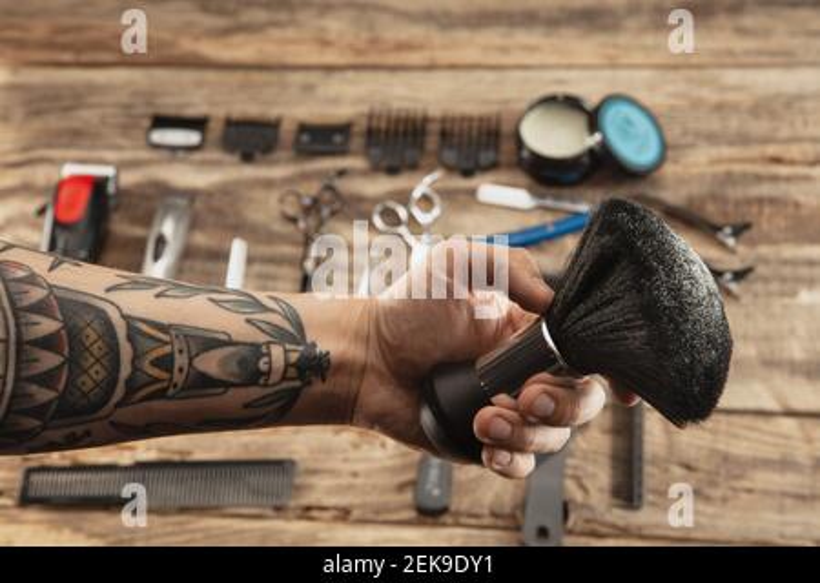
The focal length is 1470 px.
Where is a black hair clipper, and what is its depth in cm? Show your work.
Position in the image: (81, 212)
Endpoints: (64, 255), (95, 164)
Span in pixels = √((95 − 64)² + (255 − 164)²) = 96 px
True span ≈ 6.8 cm
Distance = focal length × true span ÷ span in pixels = 1470 × 6.8 ÷ 96 = 104.1 cm
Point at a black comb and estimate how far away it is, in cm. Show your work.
Position in the image: (163, 485)
Endpoints: (20, 489), (290, 481)
Span in pixels = √((290 − 20)² + (489 − 481)²) = 270 px
True span ≈ 17.7 cm
Distance = focal length × true span ÷ span in pixels = 1470 × 17.7 ÷ 270 = 96.4 cm
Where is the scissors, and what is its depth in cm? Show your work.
Position in the image: (312, 217)
Endpoints: (299, 288), (332, 173)
Span in pixels = √((332 − 299)² + (288 − 173)²) = 120 px
True span ≈ 8.6 cm
Distance = focal length × true span ÷ span in pixels = 1470 × 8.6 ÷ 120 = 105.3 cm
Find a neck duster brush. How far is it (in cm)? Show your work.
Position in the image: (604, 330)
Endpoints: (421, 418), (713, 279)
Span in pixels = √((713 − 421)² + (418 − 279)²) = 323 px
True span ≈ 16.5 cm
Distance = focal length × true span ÷ span in pixels = 1470 × 16.5 ÷ 323 = 75.1 cm
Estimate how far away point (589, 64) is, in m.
1.114
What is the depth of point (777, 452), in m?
0.960
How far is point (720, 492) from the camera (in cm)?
95.0
